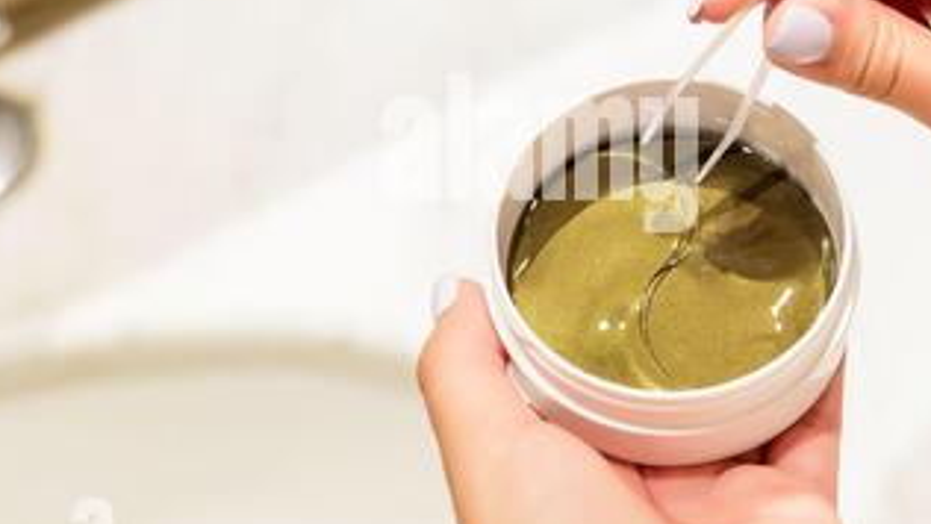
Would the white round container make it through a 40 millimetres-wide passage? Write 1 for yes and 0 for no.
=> 0
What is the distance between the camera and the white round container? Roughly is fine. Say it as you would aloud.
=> Five hundred fifty-three millimetres
